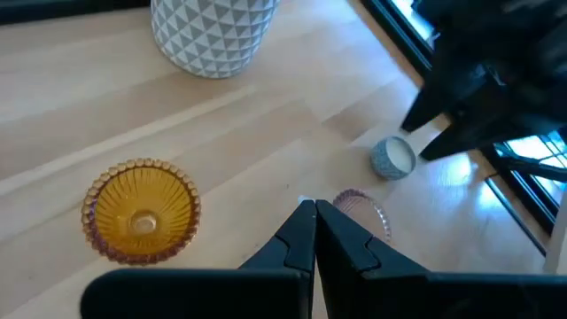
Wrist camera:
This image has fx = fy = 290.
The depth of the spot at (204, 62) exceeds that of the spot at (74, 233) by 9.2 centimeters.
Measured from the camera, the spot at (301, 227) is 8.0 centimeters away.
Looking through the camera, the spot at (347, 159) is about 40.2 centimeters away.
